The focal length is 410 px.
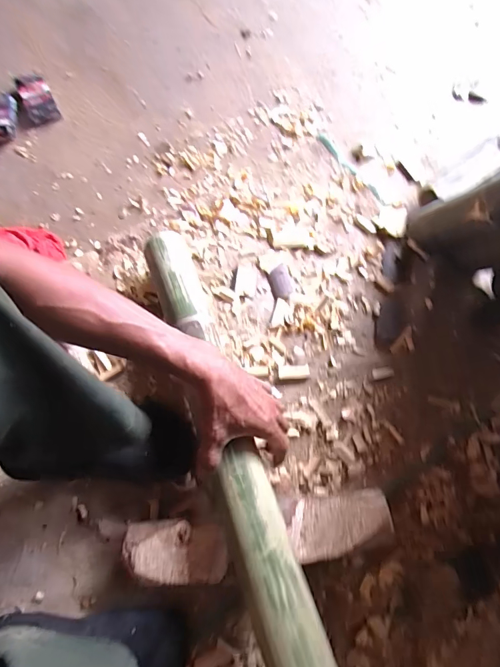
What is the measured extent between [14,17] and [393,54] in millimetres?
839

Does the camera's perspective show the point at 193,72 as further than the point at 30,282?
Yes

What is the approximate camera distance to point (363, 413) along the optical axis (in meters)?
0.605

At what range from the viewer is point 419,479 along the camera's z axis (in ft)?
1.865

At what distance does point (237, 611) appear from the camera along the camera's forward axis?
0.526m

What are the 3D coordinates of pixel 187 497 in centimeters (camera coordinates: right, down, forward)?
(-8.5, 22.3, 56.2)

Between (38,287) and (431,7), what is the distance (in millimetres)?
1034

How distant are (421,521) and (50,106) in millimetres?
963

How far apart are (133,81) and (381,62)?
0.518 meters

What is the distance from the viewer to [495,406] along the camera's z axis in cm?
59.7

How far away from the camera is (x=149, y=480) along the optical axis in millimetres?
568

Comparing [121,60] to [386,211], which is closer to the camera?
[386,211]

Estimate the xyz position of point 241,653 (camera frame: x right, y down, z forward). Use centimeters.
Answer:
(-1.0, 39.3, 50.7)

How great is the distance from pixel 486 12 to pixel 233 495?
3.588 feet

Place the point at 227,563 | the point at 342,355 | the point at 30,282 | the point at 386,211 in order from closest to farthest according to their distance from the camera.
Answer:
the point at 30,282, the point at 227,563, the point at 342,355, the point at 386,211

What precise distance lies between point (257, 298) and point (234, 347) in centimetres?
9.0

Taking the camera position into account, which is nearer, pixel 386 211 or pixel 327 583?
pixel 327 583

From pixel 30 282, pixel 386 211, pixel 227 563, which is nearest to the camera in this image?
pixel 30 282

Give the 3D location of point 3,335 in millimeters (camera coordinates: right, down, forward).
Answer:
(-153, 1, 255)

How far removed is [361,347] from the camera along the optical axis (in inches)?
25.14

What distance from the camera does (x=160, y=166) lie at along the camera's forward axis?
2.544ft

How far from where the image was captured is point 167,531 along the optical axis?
50.7cm

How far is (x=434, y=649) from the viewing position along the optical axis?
501mm
